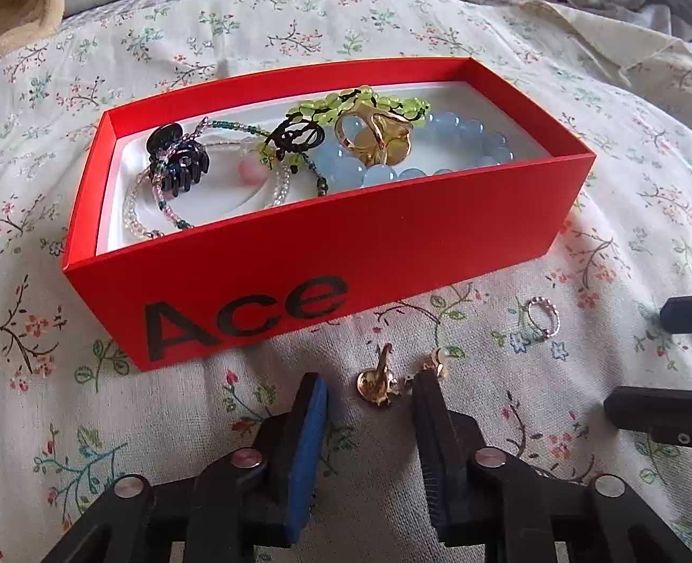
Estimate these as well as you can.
Input: Distance of the point at (392,337) from camera < 300 millimeters? Format: JSON
Output: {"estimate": true}
Input: What's the spatial distance between the point at (211,330) and the point at (261,217)? (in mm) No need to be exact. Format: JSON
Output: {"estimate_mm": 48}
Input: How do the point at (103,431) and the point at (431,544) compare, which is closer to the camera? Format: JSON
Output: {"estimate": "point at (431,544)"}
Input: Range to the point at (211,330)? (in mm) No need to be exact. Format: JSON
Output: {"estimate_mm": 121}
Input: What distance is the point at (667,407) from the camera at? (in mm) No need to be exact. Format: JSON
Output: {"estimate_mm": 89}
Input: Quick one: depth of the point at (90,219)? (in mm) No need to be exact. Format: JSON
Output: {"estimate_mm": 103}
Input: If I'm looking through this camera, how far away is the point at (261,217)? (in mm) No need to be exact. Format: JSON
Output: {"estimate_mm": 93}
